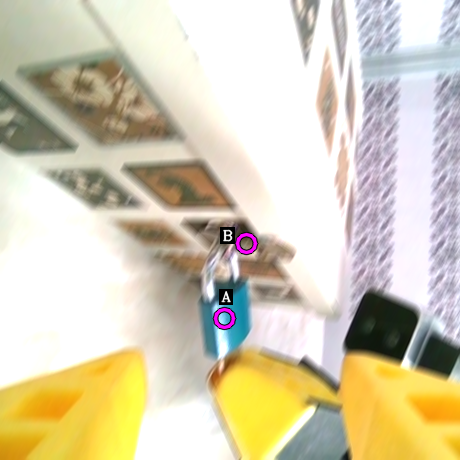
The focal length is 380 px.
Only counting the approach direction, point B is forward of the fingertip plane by 0.060 m.
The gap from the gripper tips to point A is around 0.050 m.
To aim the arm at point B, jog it 0.001 m to the right and 0.004 m up.
